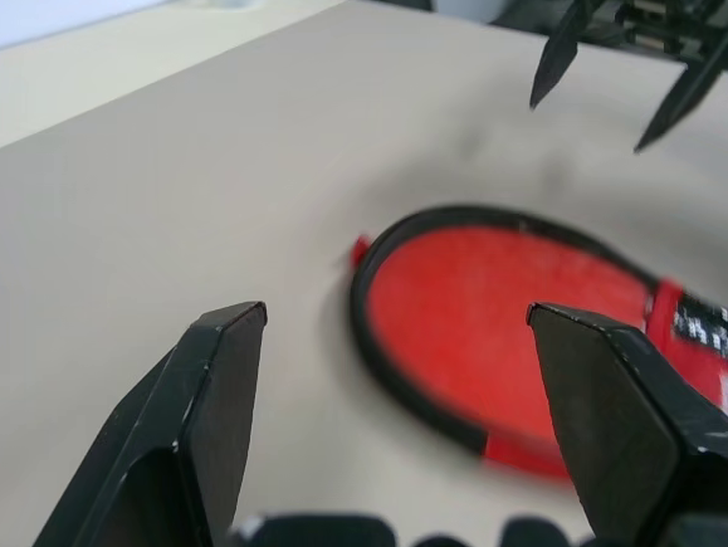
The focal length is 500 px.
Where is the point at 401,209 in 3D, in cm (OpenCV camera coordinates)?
(2.5, -4.3, 33.7)

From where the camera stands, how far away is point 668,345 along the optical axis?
0.770ft

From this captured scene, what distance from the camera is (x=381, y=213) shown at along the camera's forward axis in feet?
1.086

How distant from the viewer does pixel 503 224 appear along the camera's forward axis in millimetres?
320

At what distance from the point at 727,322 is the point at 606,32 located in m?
0.180

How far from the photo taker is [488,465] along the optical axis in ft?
0.658

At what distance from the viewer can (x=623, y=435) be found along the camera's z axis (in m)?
0.069

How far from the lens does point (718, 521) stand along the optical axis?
2.05 inches

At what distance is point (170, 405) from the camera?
0.063m

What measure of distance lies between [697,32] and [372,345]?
0.799 feet

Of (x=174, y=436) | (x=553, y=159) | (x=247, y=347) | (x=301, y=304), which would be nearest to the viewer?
(x=174, y=436)

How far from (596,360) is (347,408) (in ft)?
0.503

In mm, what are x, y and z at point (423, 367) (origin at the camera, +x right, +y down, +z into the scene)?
(27, 44, 230)

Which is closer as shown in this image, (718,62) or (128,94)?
(718,62)

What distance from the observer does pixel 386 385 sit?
22.6 centimetres

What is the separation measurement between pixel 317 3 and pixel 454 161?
20.95 inches

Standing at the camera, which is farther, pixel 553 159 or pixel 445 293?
pixel 553 159

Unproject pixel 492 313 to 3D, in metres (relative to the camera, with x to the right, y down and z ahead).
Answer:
(0.067, 0.021, 0.261)

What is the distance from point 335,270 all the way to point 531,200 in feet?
0.527

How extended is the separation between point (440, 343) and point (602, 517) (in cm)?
16.9

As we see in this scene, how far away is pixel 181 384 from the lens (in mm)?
66

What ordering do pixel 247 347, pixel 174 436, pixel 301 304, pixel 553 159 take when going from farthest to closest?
pixel 553 159
pixel 301 304
pixel 247 347
pixel 174 436
